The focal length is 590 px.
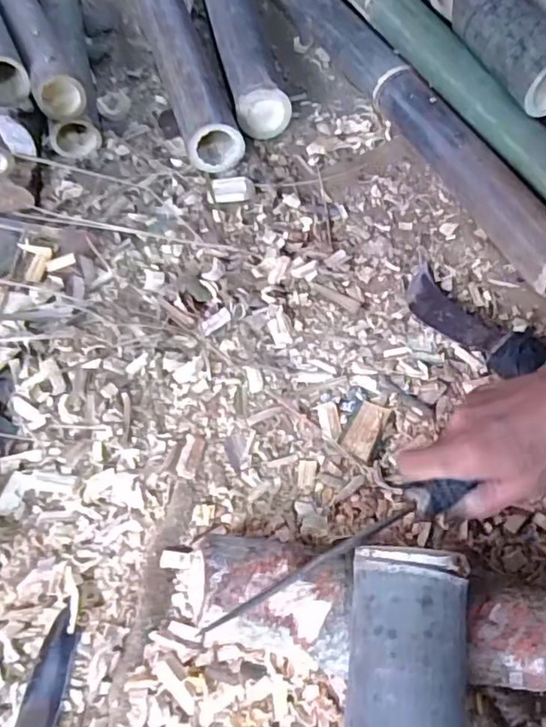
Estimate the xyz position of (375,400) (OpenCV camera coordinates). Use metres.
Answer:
(0.103, 0.036, 0.582)

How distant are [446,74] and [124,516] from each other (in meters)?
0.622

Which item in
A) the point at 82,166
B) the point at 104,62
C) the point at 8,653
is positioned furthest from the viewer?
the point at 104,62

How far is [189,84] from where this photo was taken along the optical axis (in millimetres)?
740

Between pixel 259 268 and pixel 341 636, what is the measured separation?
388 millimetres

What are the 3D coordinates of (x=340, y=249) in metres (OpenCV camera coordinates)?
(0.078, -0.131, 0.667)

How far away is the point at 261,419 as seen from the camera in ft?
1.909

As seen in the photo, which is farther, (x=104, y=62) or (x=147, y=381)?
(x=104, y=62)

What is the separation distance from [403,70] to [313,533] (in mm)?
568

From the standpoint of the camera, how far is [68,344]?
618 mm

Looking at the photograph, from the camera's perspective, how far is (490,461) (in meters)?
0.399

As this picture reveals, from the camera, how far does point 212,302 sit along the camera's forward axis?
648mm

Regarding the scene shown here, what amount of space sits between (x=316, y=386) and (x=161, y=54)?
0.534 m

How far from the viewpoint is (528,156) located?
635 mm

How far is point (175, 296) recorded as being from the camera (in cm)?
65.0

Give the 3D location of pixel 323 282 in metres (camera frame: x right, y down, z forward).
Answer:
(0.057, -0.091, 0.654)

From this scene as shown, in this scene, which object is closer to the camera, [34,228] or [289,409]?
[289,409]

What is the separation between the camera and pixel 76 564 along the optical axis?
0.532 meters

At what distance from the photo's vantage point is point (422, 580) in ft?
1.255

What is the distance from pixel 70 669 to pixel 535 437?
40.1cm

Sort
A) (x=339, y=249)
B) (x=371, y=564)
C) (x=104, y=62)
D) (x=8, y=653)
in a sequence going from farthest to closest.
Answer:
1. (x=104, y=62)
2. (x=339, y=249)
3. (x=8, y=653)
4. (x=371, y=564)

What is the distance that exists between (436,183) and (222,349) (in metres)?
0.337

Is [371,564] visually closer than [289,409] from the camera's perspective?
Yes
